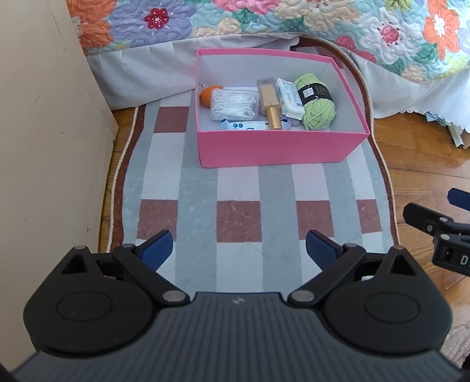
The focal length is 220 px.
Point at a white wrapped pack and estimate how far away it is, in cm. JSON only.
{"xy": [289, 95], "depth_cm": 39.6}
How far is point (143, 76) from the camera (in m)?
0.38
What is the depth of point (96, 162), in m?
0.32
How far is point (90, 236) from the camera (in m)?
0.28
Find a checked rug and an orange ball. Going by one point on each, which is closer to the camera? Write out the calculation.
Checked rug: at (238, 191), depth ≈ 37.1 cm
Orange ball: at (207, 94), depth ≈ 41.0 cm
Comparison: 37.1 < 41.0
Closer to the camera: checked rug
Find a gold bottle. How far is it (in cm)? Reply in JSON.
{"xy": [270, 102], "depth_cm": 37.9}
